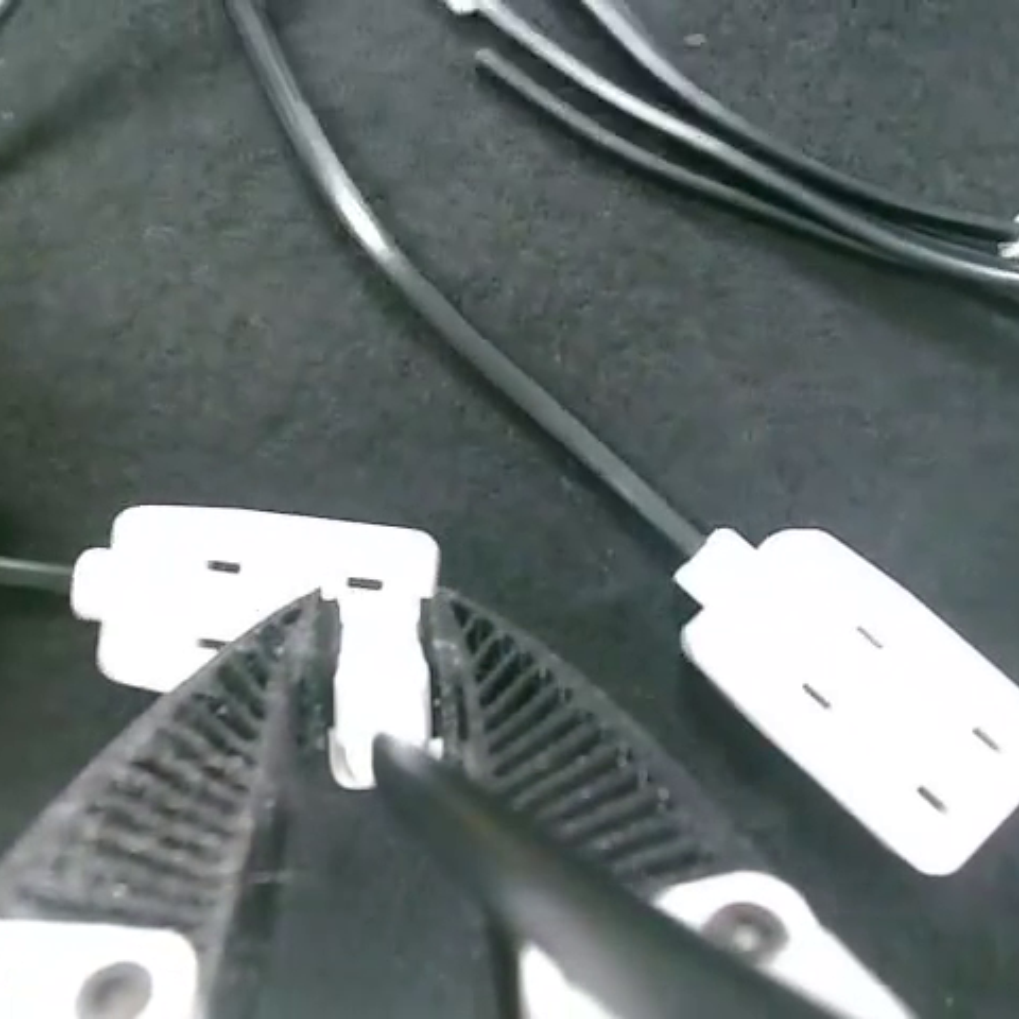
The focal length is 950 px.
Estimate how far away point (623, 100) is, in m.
0.165
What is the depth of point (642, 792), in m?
0.095
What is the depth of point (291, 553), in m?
0.144
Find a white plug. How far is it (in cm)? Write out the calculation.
Location: (860, 684)
Edges: (789, 754), (925, 605)
Size in pixels = √((925 − 789)² + (754 − 605)²) = 202 px
Real size ≈ 3.0 cm
Depth = focal length × real size / size in pixels = 950 × 3.0 / 202 = 14.1 cm
